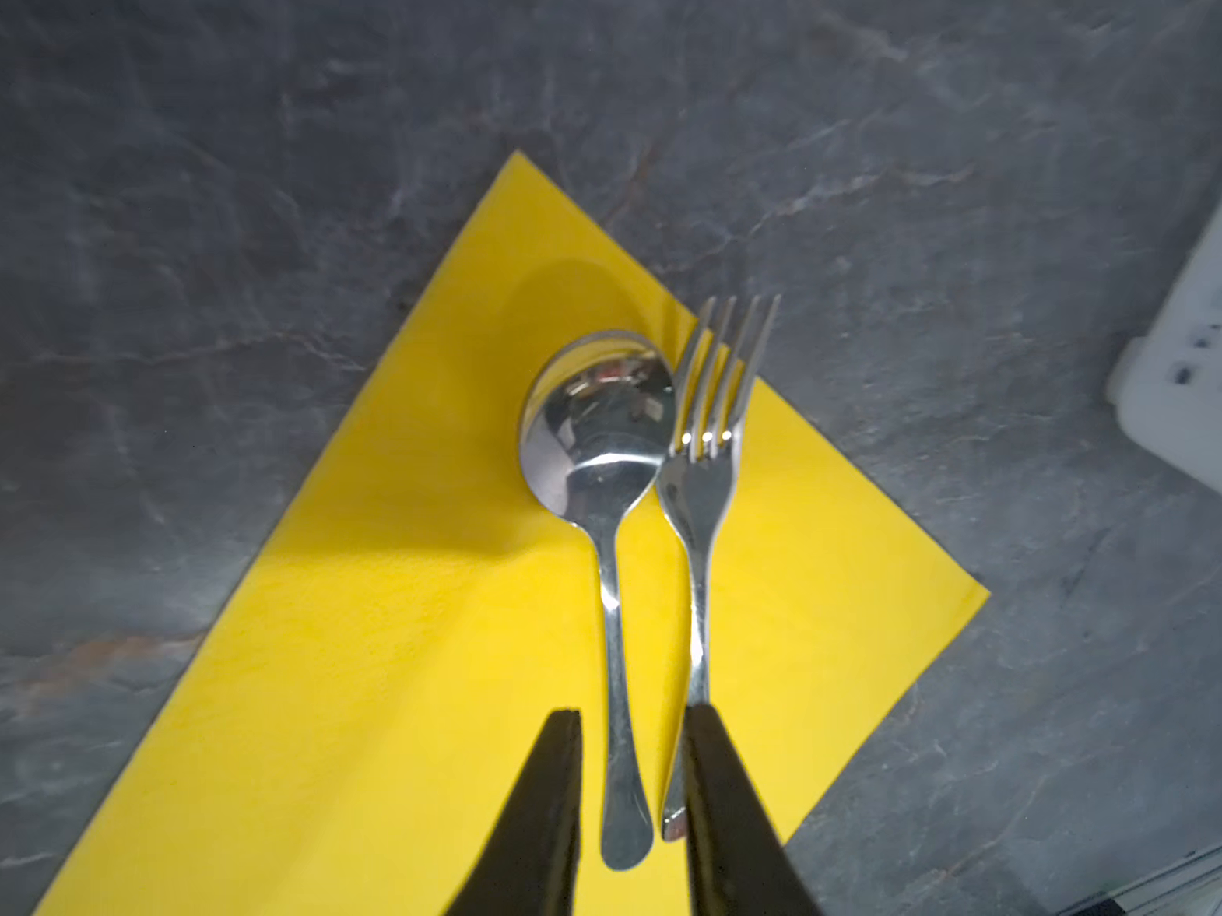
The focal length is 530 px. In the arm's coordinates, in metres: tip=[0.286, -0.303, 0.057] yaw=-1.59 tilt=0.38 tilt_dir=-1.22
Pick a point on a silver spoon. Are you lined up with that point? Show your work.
Silver spoon: pixel (599, 405)
Going straight down, the gripper lands at: (559, 605)
Gap right in the picture ≈ 0.007 m
Gap up in the picture ≈ 0.051 m
Picture right, in the arm's axes = (cos(yaw), sin(yaw)) = (cos(-1.59), sin(-1.59)) = (-0.019, -1.000)
Picture up, in the arm's axes = (-sin(yaw), cos(yaw)) = (1.000, -0.019)
Move = gap right × picture right + gap up × picture up = 0.007 × (-0.019, -1.000) + 0.051 × (1.000, -0.019) = (0.051, -0.008) m
New position = tip + move = (0.286, -0.303) + (0.051, -0.008) = (0.337, -0.311) m
Length of the move = √(0.051² + (-0.008)²) = 0.052 m
Lined up (within 0.02 m)? 0.052 ≥ 0.02, so no
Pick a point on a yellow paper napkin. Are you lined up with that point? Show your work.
Yellow paper napkin: pixel (314, 784)
Going straight down, the gripper lands at: (559, 605)
Gap right in the picture ≈ -0.060 m
Gap up in the picture ≈ -0.034 m
Picture right, in the arm's axes = (cos(yaw), sin(yaw)) = (cos(-1.59), sin(-1.59)) = (-0.019, -1.000)
Picture up, in the arm's axes = (-sin(yaw), cos(yaw)) = (1.000, -0.019)
Move = gap right × picture right + gap up × picture up = -0.060 × (-0.019, -1.000) + (-0.034) × (1.000, -0.019) = (-0.033, 0.061) m
New position = tip + move = (0.286, -0.303) + (-0.033, 0.061) = (0.253, -0.242) m
Length of the move = √((-0.033)² + 0.061²) = 0.069 m
Lined up (within 0.02 m)? 0.069 ≥ 0.02, so no
